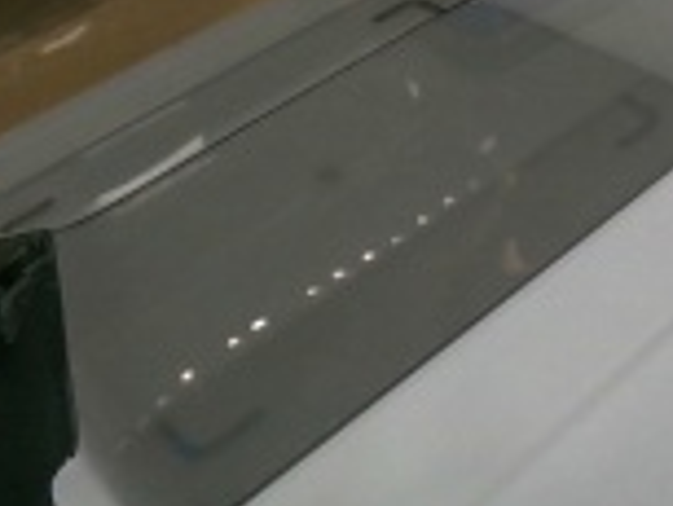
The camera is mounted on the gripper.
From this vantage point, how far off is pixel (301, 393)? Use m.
0.230 m or so.
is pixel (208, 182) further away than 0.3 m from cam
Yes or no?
No
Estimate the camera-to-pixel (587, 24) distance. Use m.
About 0.228 m.
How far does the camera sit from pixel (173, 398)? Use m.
It's about 0.206 m away.
